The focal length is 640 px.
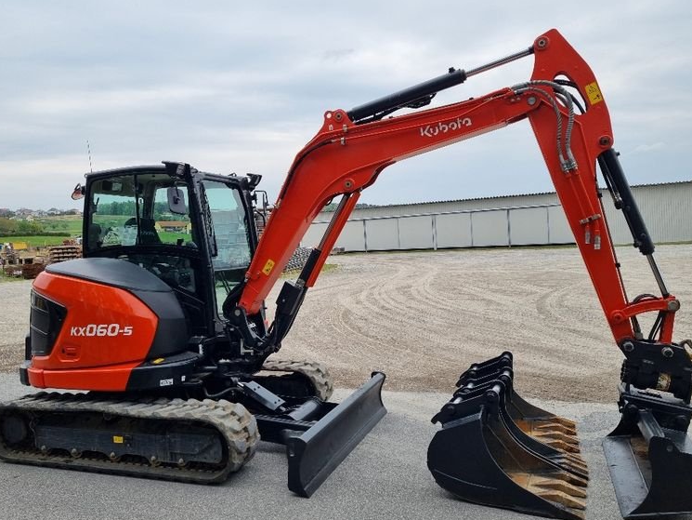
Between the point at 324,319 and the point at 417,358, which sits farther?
the point at 324,319

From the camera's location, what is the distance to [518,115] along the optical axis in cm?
521

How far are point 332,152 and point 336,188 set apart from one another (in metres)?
0.32

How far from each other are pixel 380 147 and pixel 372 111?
13.7 inches

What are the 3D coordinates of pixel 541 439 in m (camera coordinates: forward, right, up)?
(5.73, 1.76, -1.61)

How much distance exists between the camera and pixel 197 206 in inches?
234

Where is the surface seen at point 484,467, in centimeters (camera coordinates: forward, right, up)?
(464, 100, -150)

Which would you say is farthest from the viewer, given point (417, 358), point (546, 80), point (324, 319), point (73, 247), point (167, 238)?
point (73, 247)

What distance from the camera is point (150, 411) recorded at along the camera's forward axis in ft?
17.7

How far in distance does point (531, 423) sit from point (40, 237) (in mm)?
47719

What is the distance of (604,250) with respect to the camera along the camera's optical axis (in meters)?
5.08

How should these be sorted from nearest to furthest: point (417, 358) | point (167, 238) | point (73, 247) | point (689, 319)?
point (167, 238), point (417, 358), point (689, 319), point (73, 247)

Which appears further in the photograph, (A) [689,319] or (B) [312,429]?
(A) [689,319]

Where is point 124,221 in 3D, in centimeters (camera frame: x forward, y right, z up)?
(637, -219, 38)

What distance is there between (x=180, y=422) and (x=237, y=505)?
3.20ft

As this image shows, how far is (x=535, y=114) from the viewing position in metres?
5.18

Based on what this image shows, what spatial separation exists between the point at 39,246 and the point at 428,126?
35.8 meters

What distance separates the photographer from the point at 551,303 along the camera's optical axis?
15.0m

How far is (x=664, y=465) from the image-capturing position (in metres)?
4.34

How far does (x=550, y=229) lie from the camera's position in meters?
38.1

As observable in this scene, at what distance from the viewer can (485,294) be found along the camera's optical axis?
17142 millimetres

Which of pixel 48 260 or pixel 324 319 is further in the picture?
pixel 48 260

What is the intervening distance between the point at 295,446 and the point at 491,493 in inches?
58.6
